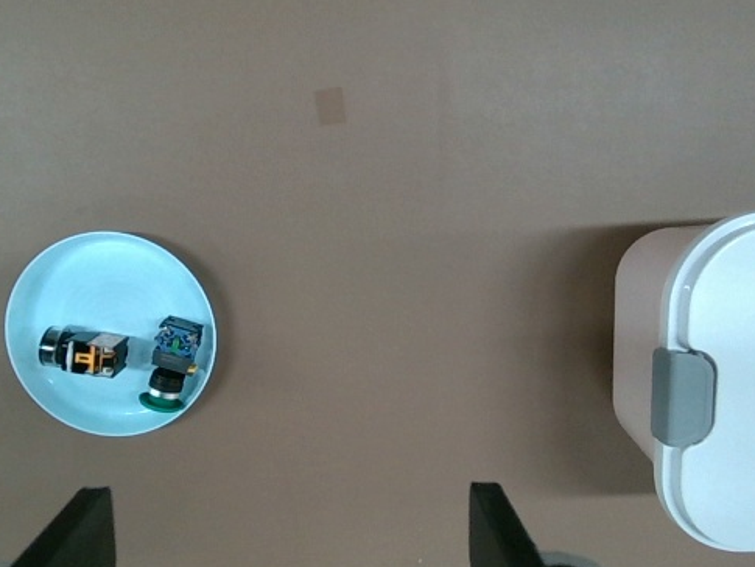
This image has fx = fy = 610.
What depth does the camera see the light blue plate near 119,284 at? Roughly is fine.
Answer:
54 cm.
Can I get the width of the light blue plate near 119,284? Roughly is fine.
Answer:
19 cm.
